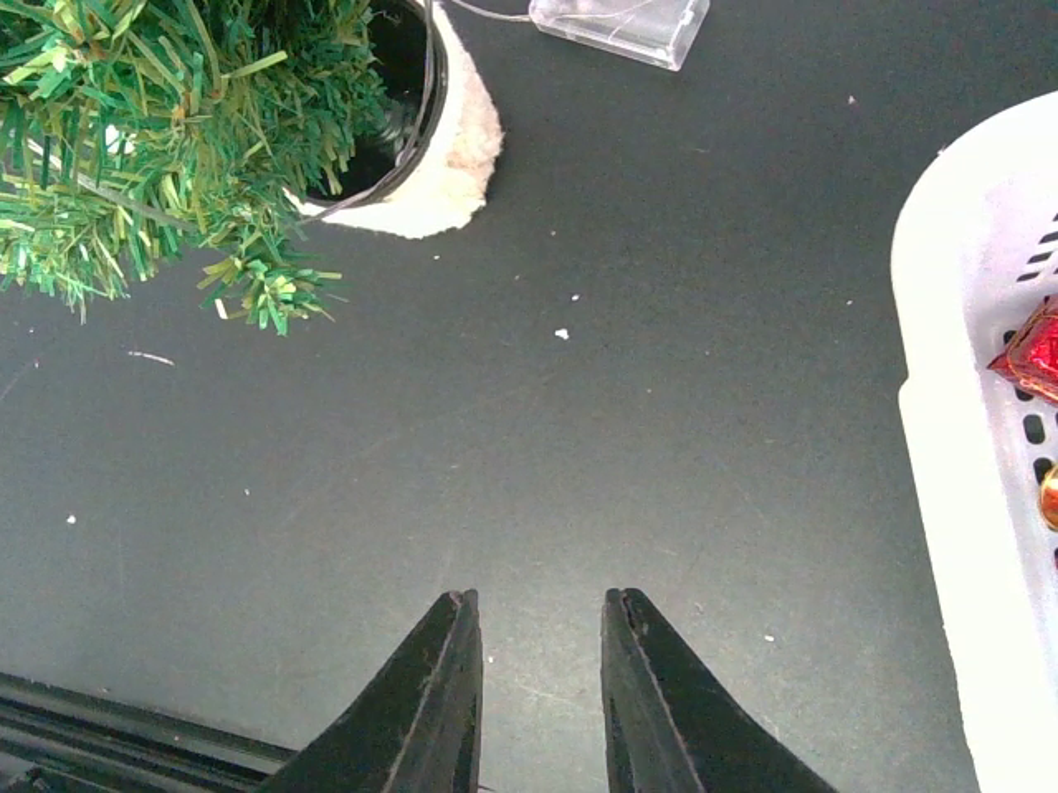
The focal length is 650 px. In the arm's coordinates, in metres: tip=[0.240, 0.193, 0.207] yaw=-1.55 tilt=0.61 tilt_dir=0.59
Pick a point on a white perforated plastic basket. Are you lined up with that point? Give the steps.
White perforated plastic basket: pixel (976, 246)
Spot straight below the gripper: (699, 496)
Gap right in the image ≈ 0.086 m
Gap up in the image ≈ 0.079 m
Image right, in the arm's axes = (cos(yaw), sin(yaw)) = (cos(-1.55), sin(-1.55)) = (0.021, -1.000)
Image up, in the arm's axes = (-sin(yaw), cos(yaw)) = (1.000, 0.021)
Move = gap right * image right + gap up * image up = 0.086 * (0.021, -1.000) + 0.079 * (1.000, 0.021) = (0.081, -0.084) m
Target = tip + move = (0.240, 0.193) + (0.081, -0.084) = (0.321, 0.109) m
Length of the move = sqrt(0.081^2 + (-0.084)^2) = 0.117 m
Lined up (within 0.02 m)? 0.117 >= 0.02, so no
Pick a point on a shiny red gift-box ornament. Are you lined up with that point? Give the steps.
Shiny red gift-box ornament: pixel (1027, 362)
Spot straight below the gripper: (699, 496)
Gap right in the image ≈ 0.108 m
Gap up in the image ≈ 0.050 m
Image right, in the arm's axes = (cos(yaw), sin(yaw)) = (cos(-1.55), sin(-1.55)) = (0.021, -1.000)
Image up, in the arm's axes = (-sin(yaw), cos(yaw)) = (1.000, 0.021)
Move = gap right * image right + gap up * image up = 0.108 * (0.021, -1.000) + 0.050 * (1.000, 0.021) = (0.052, -0.107) m
Target = tip + move = (0.240, 0.193) + (0.052, -0.107) = (0.292, 0.086) m
Length of the move = sqrt(0.052^2 + (-0.107)^2) = 0.119 m
Lined up (within 0.02 m)? 0.119 >= 0.02, so no
